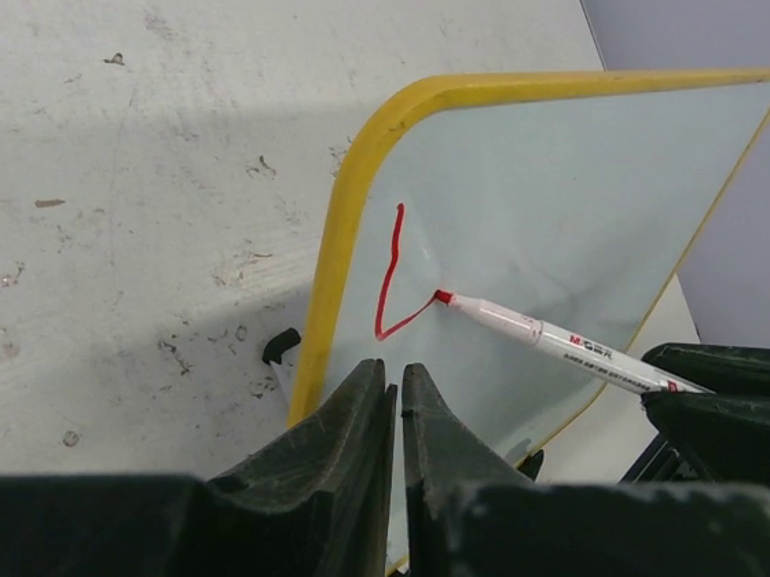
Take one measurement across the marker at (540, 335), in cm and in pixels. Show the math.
Actual size ≈ 8.0 cm
Opposite edges: (437, 290), (669, 391)
Size in the image = √((669 - 437)² + (391 - 290)²) = 253 px
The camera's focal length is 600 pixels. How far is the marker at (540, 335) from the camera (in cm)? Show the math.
Distance = focal length × actual size / size in the image = 600 × 8.0 / 253 = 19.0 cm
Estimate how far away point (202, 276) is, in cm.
32.2
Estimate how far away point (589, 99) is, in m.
0.183
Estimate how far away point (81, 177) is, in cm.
28.9
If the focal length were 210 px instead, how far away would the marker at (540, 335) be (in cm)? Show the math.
Distance = focal length × actual size / size in the image = 210 × 8.0 / 253 = 6.6 cm
